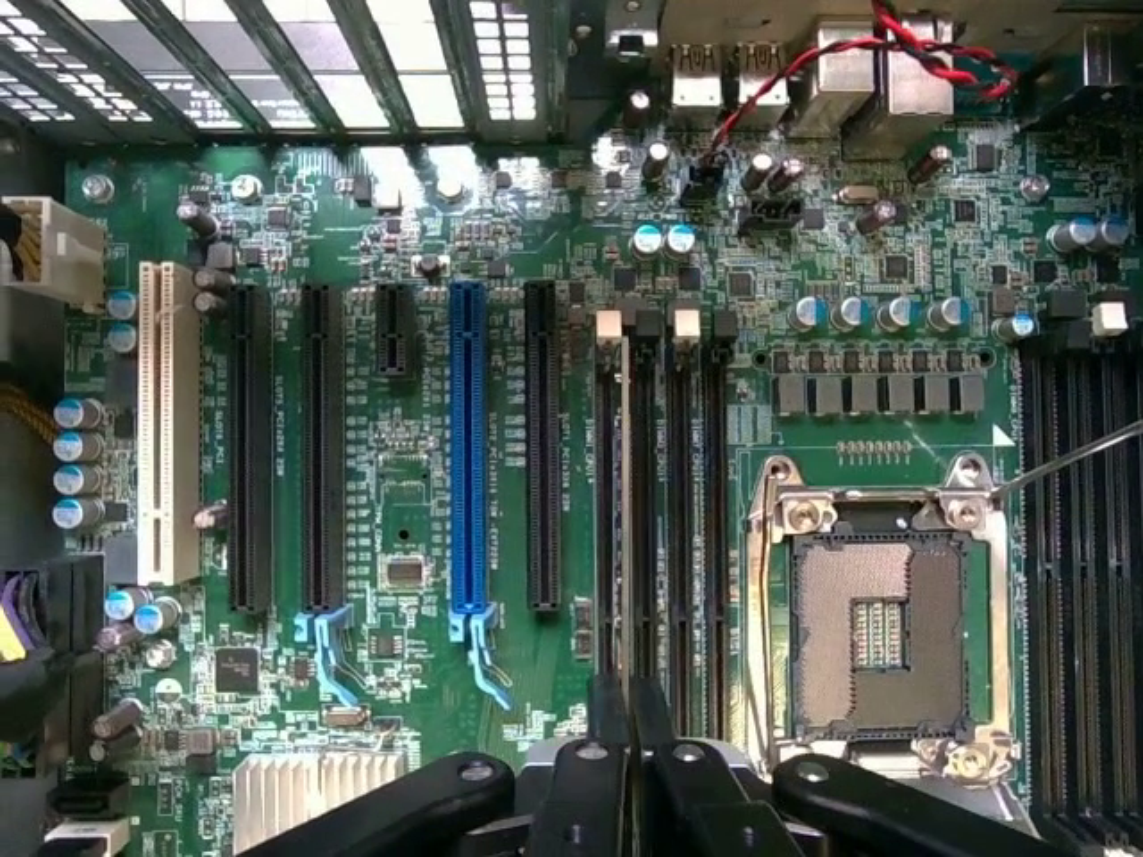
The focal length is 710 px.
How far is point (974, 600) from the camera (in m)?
0.202
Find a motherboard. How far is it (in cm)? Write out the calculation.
Location: (450, 432)
Edges: (57, 507), (1017, 473)
Apparent span = sqrt((1017 - 57)**2 + (507 - 473)**2) = 961 px
Actual span ~ 27.0 cm
Depth = focal length * actual span / apparent span = 710 * 27.0 / 961 = 19.9 cm
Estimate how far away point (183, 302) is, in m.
0.188
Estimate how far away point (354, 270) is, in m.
0.201
